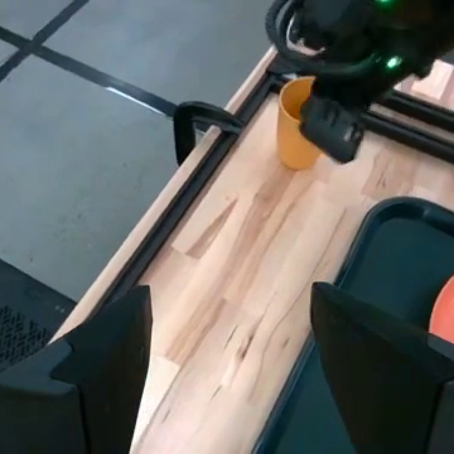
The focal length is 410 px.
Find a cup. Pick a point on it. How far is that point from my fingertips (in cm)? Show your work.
Where the fingertips would meet: pixel (230, 303), depth ≈ 11.0 cm
Cup: pixel (299, 153), depth ≈ 52.7 cm
Ahead = object depth − fingertip depth = 52.7 − 11.0 = 41.7 cm
Right of the fingertips ≈ 12.7 cm
Down from the fingertips ≈ -12.0 cm
Straight-line distance = √(ahead² + right² + down²) = √(41.7² + 12.7² + (-12.0)²) = 45.2 cm
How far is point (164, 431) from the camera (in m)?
0.411
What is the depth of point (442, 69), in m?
0.626
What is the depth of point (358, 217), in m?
0.518
